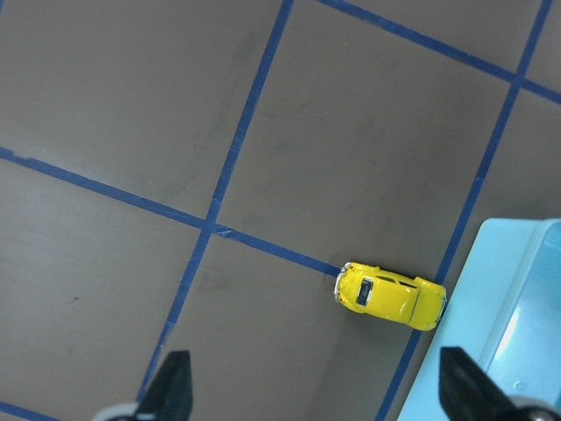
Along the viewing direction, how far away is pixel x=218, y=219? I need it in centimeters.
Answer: 39.5
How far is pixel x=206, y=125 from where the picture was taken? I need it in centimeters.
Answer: 38.4
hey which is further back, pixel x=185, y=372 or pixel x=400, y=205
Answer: pixel x=400, y=205
